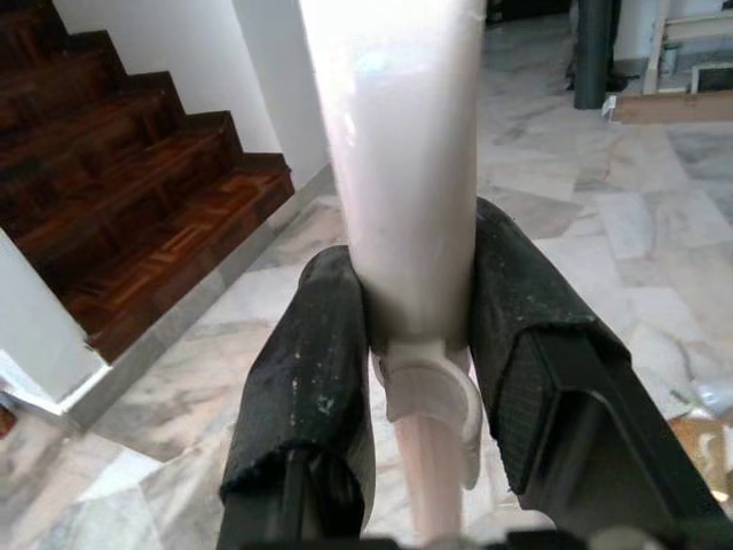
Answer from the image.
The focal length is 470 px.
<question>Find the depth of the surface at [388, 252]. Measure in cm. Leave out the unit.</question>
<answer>7.1</answer>
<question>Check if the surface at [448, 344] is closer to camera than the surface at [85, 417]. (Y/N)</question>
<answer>Y</answer>
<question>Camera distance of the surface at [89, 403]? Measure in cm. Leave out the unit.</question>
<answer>117.9</answer>
